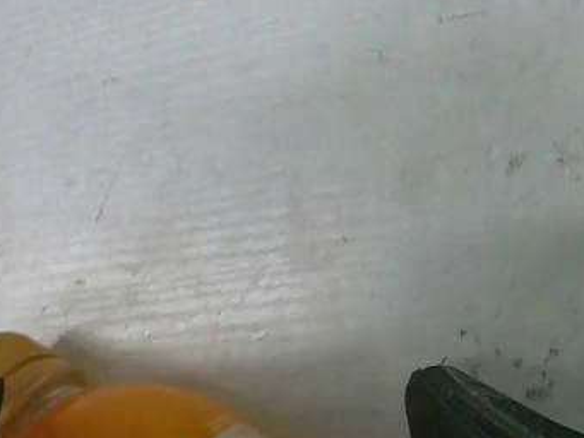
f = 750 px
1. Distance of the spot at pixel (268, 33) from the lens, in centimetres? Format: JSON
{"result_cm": 18.7}
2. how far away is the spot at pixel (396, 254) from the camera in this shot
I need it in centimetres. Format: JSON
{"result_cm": 17.7}
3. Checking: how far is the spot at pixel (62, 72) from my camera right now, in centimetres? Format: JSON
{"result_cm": 19.2}
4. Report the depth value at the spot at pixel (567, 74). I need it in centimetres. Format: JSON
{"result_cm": 17.7}
